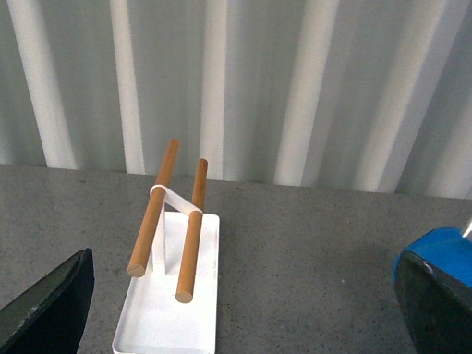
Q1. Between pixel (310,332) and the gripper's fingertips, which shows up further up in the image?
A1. The gripper's fingertips are further up in the image.

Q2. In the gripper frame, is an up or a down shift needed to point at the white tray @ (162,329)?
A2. The gripper should go down.

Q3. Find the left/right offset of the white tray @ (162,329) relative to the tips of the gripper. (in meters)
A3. Looks like 0.058 m left.

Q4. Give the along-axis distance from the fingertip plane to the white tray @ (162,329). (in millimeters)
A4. Roughly 193 mm.

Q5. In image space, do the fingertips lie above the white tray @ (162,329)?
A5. Yes.

